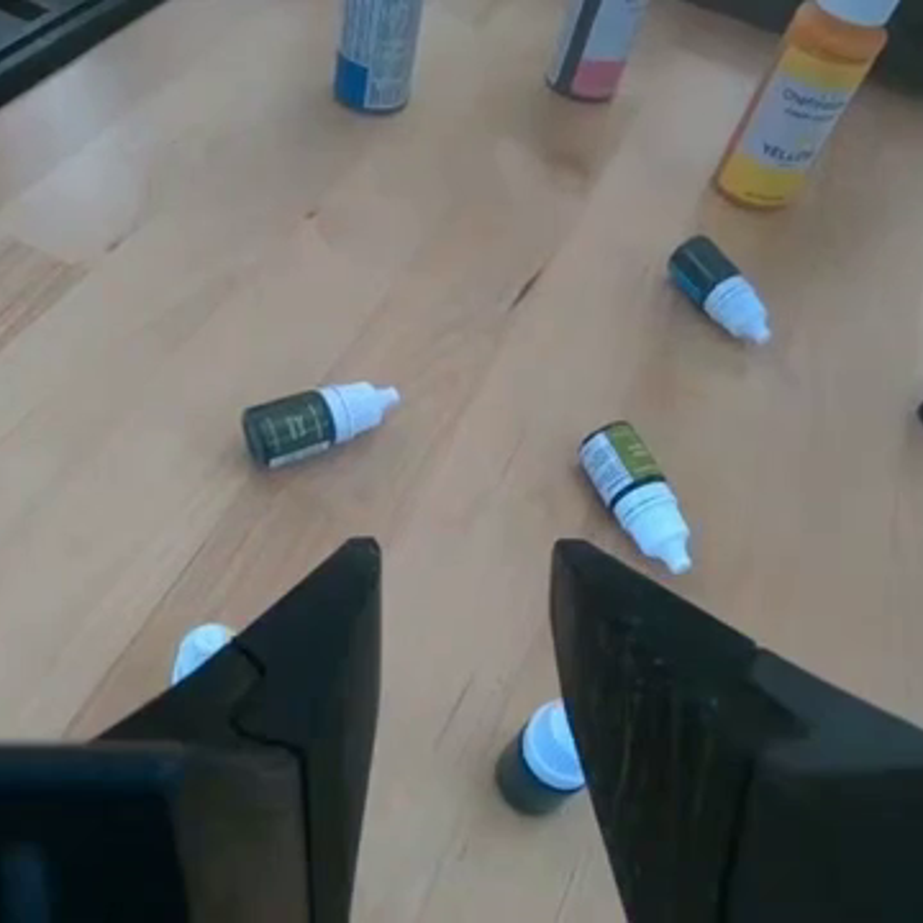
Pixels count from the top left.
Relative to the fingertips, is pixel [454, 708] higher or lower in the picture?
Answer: Pixel [454, 708] is lower in the picture.
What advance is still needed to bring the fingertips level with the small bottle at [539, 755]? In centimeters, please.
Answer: Around 5 centimeters to go.
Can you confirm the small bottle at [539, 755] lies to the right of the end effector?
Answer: Yep
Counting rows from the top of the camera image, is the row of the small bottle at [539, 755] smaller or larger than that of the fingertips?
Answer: The row number is larger for the small bottle at [539, 755].
